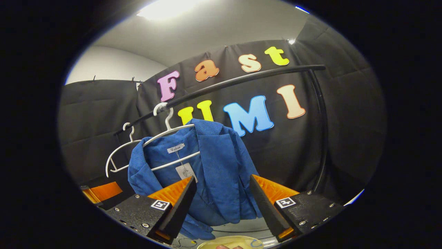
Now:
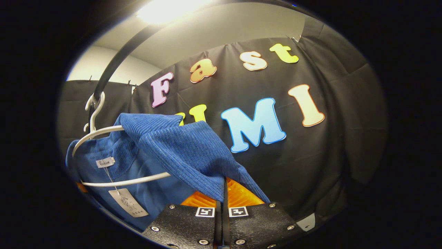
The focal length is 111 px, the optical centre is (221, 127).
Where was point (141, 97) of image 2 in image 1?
[148, 92]
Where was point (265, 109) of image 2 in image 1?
[257, 104]
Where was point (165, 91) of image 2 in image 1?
[173, 88]
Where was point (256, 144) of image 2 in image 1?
[251, 131]
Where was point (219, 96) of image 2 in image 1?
[220, 93]
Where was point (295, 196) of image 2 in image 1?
[283, 174]
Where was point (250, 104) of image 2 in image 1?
[246, 100]
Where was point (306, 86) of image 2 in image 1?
[292, 86]
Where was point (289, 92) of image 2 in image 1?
[278, 91]
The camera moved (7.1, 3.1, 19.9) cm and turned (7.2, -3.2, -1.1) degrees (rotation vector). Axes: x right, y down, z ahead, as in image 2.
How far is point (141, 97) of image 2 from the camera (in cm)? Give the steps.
Same point in image 1: (148, 92)
Lens distortion: too large to triangulate
Depth ≈ 91.2 cm
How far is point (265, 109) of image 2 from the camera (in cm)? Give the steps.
Same point in image 1: (257, 104)
Lens distortion: too large to triangulate
Depth ≈ 62.5 cm
